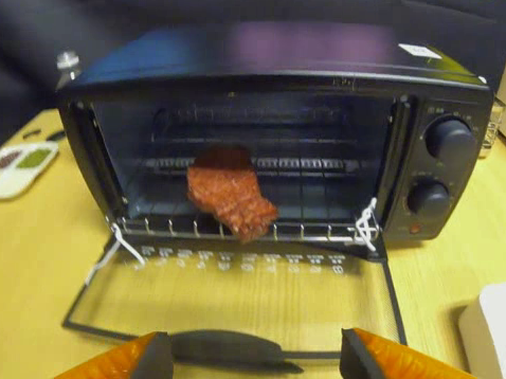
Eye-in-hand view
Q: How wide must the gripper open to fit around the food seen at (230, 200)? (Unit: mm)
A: roughly 52 millimetres
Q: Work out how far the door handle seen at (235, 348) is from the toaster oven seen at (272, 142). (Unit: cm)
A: roughly 26.0 centimetres
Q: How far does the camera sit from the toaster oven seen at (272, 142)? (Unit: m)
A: roughly 0.396 metres
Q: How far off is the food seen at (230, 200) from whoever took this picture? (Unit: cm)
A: roughly 26.7 centimetres
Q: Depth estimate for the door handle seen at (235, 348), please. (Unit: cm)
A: roughly 24.2 centimetres
